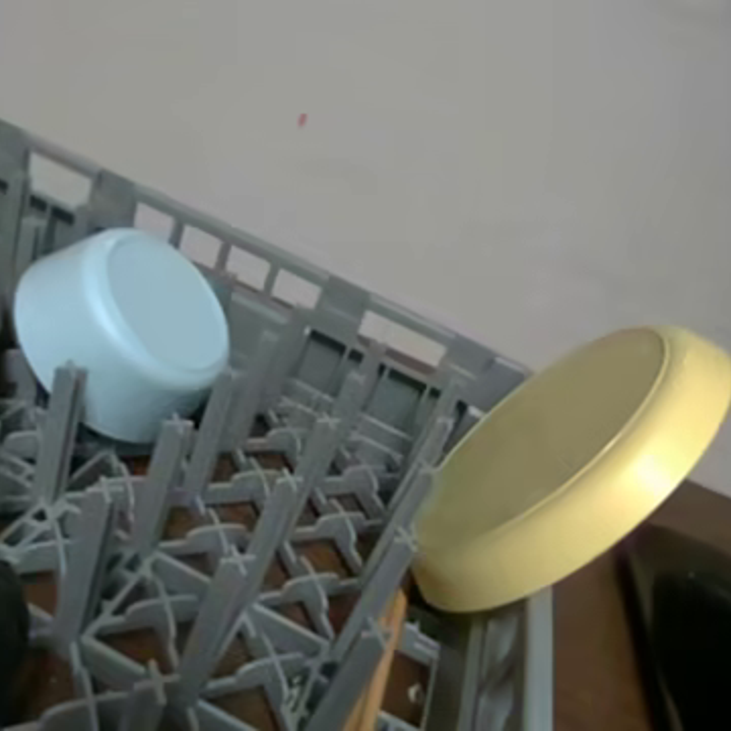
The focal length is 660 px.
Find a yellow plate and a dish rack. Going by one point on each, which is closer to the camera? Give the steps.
Yellow plate: at (587, 445), depth ≈ 26.6 cm
Dish rack: at (181, 589), depth ≈ 30.9 cm
Depths: 26.6 < 30.9
Closer to the camera: yellow plate
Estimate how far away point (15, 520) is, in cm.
31.5
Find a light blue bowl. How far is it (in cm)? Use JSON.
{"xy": [118, 313], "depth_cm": 31.7}
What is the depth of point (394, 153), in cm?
58.1
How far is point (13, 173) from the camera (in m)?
0.503
